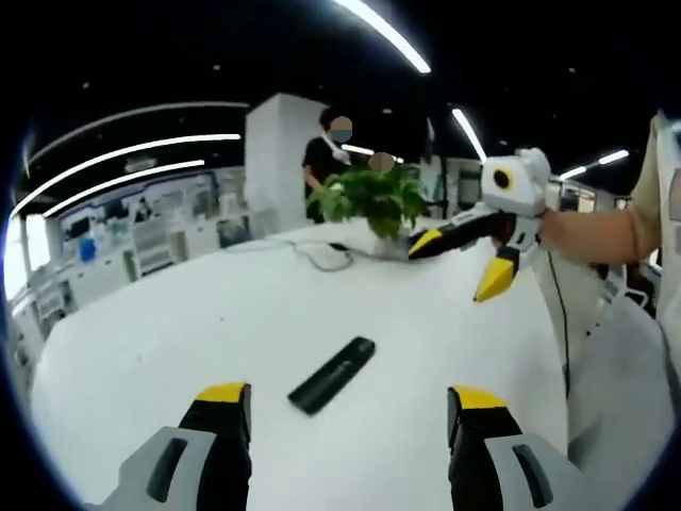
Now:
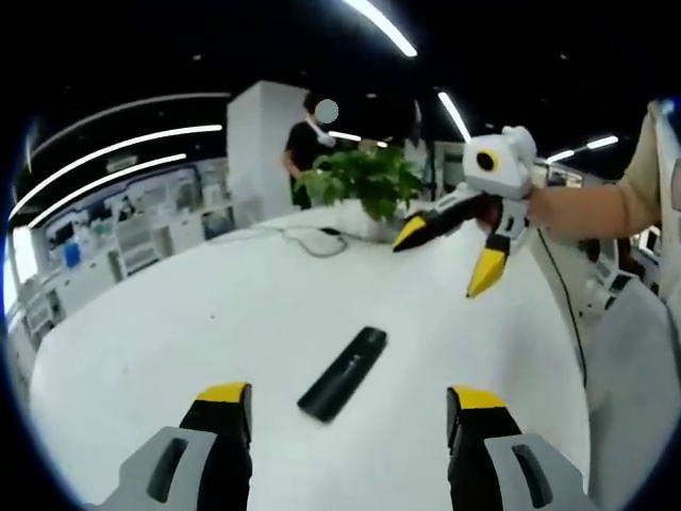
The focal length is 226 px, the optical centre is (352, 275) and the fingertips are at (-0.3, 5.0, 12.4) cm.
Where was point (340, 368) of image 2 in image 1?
[329, 371]
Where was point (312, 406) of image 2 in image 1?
[301, 400]
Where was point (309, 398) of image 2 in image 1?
[298, 394]
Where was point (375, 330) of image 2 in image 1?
[366, 340]
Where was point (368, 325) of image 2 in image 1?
[360, 335]
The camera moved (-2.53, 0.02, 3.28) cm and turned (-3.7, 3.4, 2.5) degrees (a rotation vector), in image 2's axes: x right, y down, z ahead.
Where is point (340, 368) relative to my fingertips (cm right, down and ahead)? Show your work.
Same point in image 1: (329, 371)
Lens distortion: small
Corrected for the turn = (329, 371) rotated by (3.7, -3.4, -2.5) degrees = (320, 356)
Parallax in x = 320 - 340 = -20 px
Pixels from centre = 320 - 352 = -32 px
Depth = (focal length * move right - pixels from centre * move ahead) / parallax = (226 * (-2.53) - (-32) * 3.28) / (-20) = (-571.78 - (-104.96)) / (-20) = -466.82 / (-20) = 23.3 cm
Right of the camera ~ -1.3 cm
Down from the camera ~ 10.3 cm
Offset = (right, down, depth) - fingertips = (-1.3, 10.3, 23.3) - (-0.3, 5.0, 12.4) = (-1.0, 5.3, 10.9) cm
Between the fingers? no
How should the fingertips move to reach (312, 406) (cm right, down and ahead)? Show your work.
Same point in image 1: (301, 400)
Lens distortion: too large to triangulate
Estimated depth ~ 19.6 cm
Right of the camera ~ -4.0 cm
Down from the camera ~ 13.0 cm
Offset = (right, down, depth) - fingertips = (-4.0, 13.0, 19.6) - (-0.3, 5.0, 12.4) = (-3.7, 8.0, 7.2) cm
Between the fingers? no
